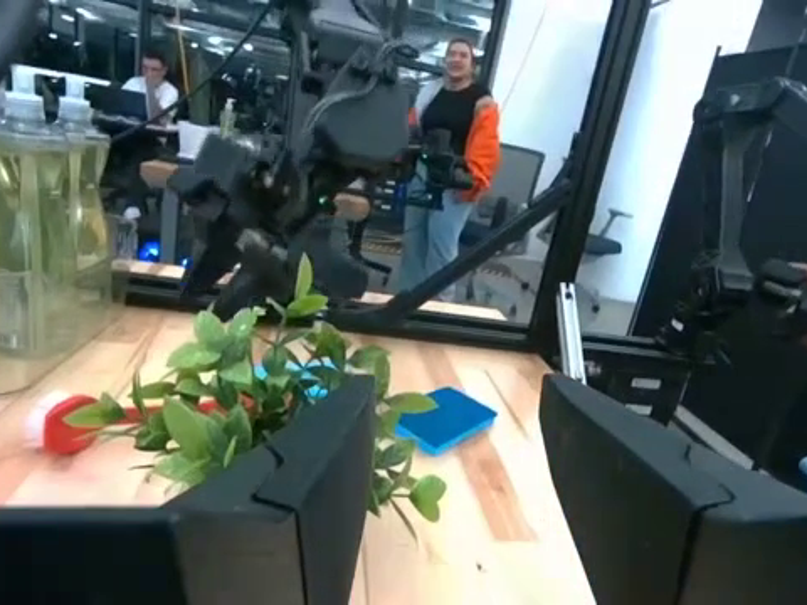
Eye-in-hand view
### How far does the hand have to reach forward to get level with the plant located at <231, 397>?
11.5 centimeters.

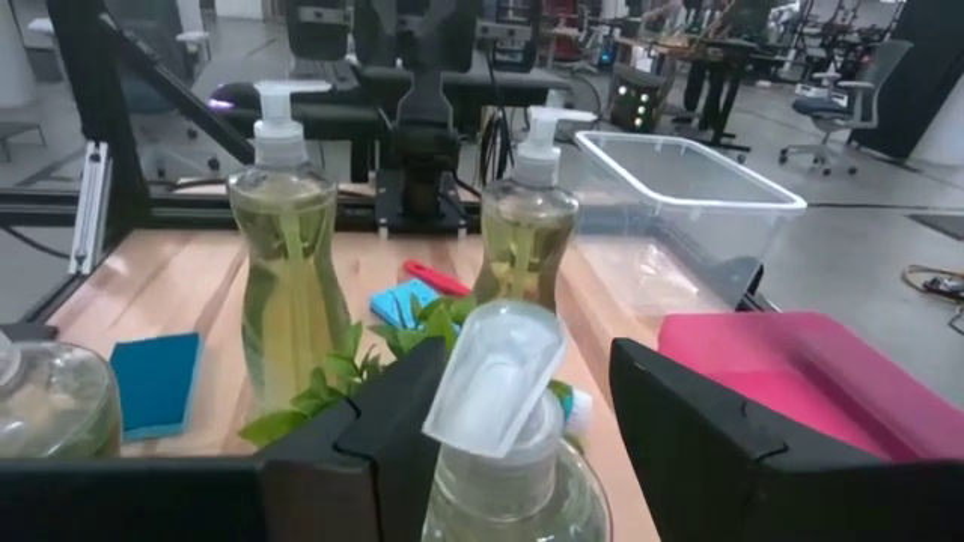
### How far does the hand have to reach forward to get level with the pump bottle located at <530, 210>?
19.2 centimeters.

